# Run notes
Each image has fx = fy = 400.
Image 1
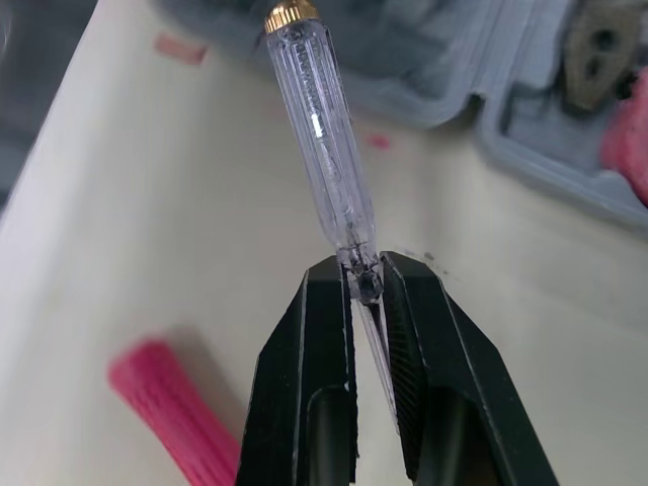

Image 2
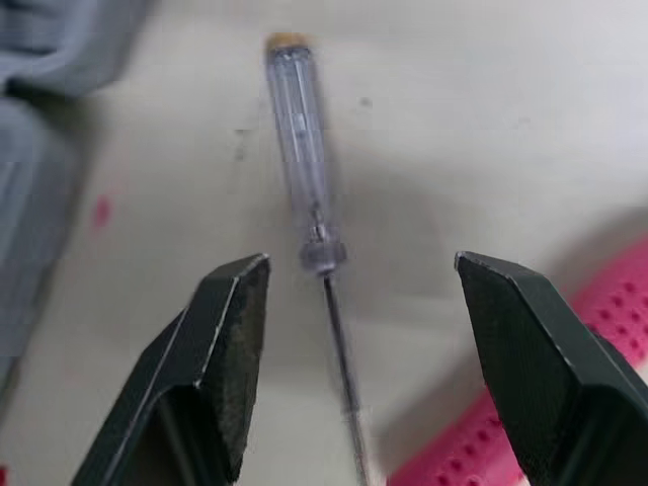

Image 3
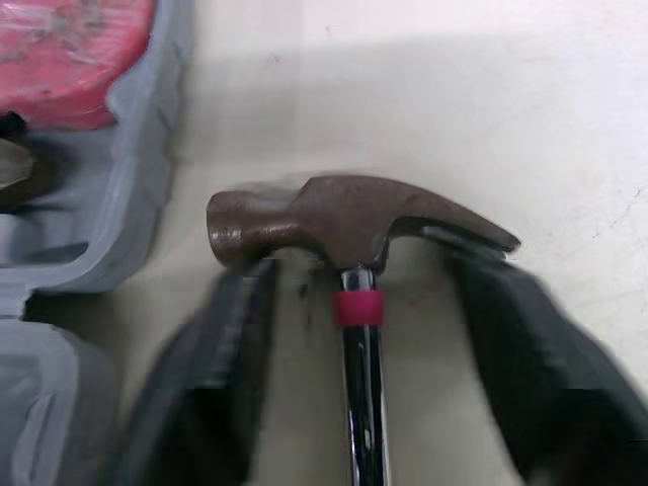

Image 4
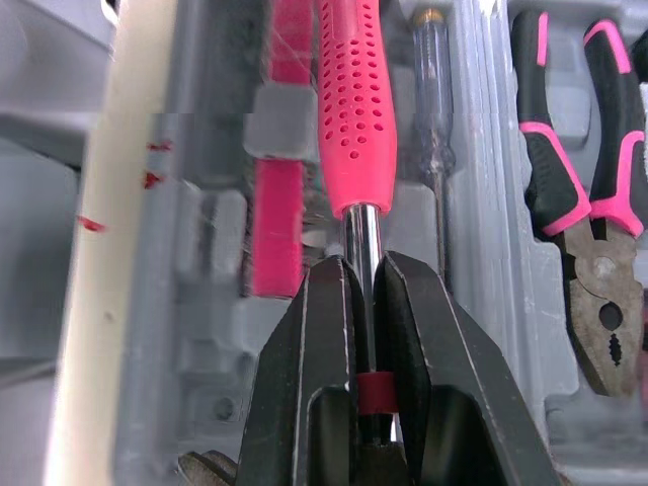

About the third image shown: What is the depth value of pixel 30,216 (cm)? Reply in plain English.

10.7 cm, roughly.

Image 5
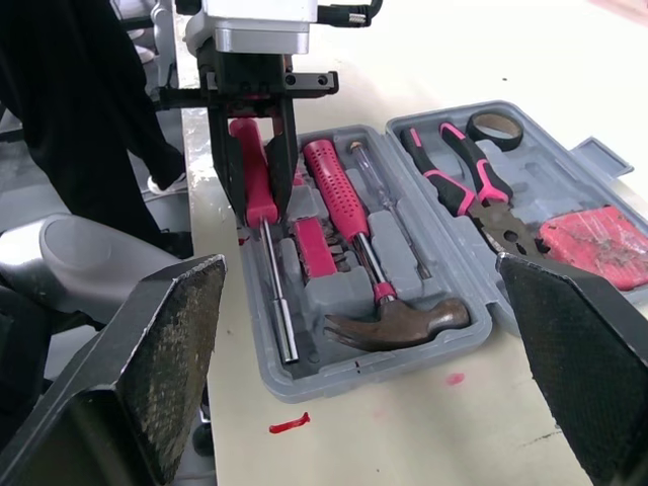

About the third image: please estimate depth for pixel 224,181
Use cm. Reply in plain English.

Somewhere near 11.8 cm.

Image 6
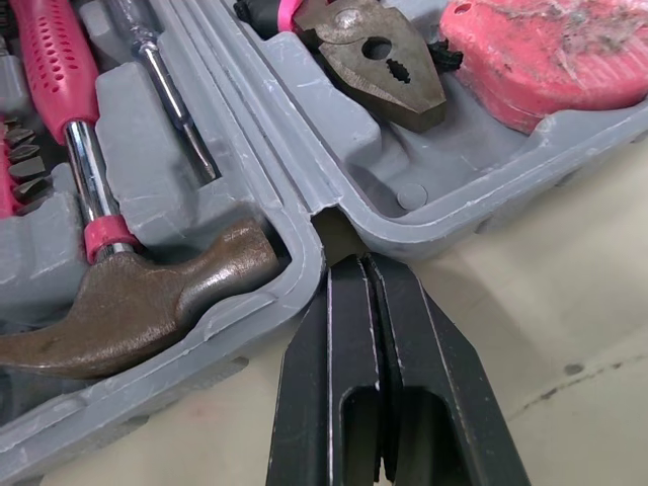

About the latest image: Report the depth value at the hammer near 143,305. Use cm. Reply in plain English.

I'd say 8.5 cm.

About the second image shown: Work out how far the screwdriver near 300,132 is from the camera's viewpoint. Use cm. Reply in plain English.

Roughly 12.4 cm.

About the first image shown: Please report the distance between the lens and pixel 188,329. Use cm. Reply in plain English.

Approximately 15.6 cm.

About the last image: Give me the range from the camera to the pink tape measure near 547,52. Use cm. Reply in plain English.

9.7 cm or so.

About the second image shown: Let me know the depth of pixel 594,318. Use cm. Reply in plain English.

Close to 10.8 cm.

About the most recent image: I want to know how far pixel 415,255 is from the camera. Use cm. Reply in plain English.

Maybe 9.1 cm.

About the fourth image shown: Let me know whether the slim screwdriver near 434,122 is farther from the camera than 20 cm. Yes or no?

No

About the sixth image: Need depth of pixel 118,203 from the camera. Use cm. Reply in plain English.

Somewhere near 10.2 cm.

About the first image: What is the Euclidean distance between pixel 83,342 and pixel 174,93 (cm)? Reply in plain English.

Close to 10.4 cm.

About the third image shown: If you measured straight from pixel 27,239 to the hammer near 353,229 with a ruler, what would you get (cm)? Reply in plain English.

I get 8.3 cm.

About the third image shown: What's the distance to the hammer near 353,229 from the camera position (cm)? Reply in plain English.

The hammer near 353,229 sits about 9.4 cm away.

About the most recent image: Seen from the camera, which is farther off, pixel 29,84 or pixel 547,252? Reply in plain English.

pixel 29,84

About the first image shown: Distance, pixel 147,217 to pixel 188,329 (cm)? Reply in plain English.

That's roughly 4.7 cm.

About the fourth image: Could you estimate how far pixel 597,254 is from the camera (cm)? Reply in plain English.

Depth: 13.8 cm.

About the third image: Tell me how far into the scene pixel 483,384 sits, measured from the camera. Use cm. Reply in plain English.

Approximately 8.6 cm.

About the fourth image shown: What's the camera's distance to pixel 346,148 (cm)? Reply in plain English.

Looks like 10.4 cm.

